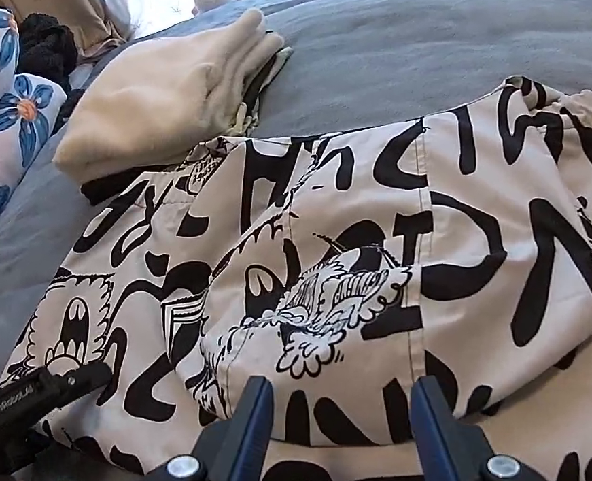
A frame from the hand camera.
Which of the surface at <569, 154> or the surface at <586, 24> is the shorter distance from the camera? The surface at <569, 154>
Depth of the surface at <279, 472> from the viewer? 17.9 centimeters
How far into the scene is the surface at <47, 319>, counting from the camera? 32.7 centimeters
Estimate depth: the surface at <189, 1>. 124.7 centimeters
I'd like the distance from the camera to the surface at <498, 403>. 16.4 centimeters
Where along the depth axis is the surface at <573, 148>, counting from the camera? 25.3 centimeters
